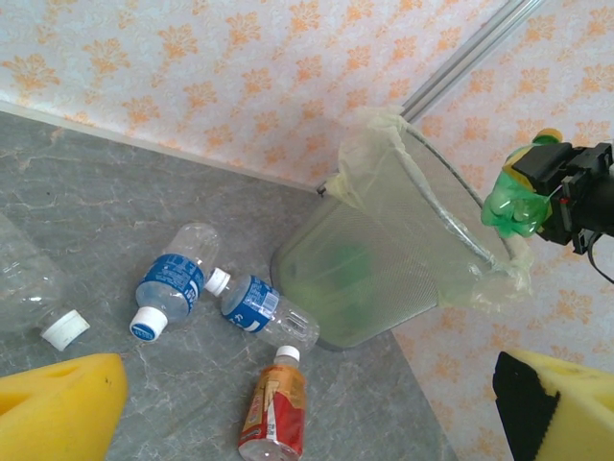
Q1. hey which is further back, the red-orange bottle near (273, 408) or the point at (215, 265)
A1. the point at (215, 265)

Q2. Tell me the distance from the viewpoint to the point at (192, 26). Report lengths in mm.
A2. It's about 511mm away.

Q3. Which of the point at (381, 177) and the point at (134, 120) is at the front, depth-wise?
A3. The point at (381, 177) is in front.

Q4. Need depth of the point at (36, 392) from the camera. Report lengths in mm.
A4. Around 71mm.

